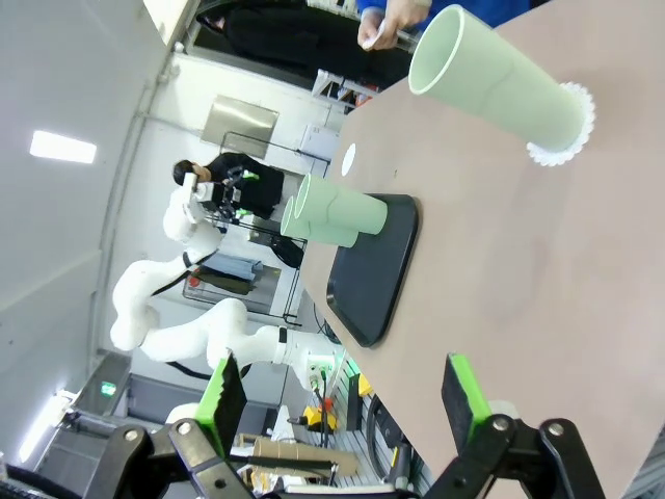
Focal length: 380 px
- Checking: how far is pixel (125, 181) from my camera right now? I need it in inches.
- around 149 in
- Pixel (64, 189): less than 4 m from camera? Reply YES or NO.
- YES
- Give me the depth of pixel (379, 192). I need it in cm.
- around 75 cm
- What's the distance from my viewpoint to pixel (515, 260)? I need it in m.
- around 0.35 m
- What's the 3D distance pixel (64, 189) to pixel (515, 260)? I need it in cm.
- around 328 cm
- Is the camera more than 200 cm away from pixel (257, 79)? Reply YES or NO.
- YES
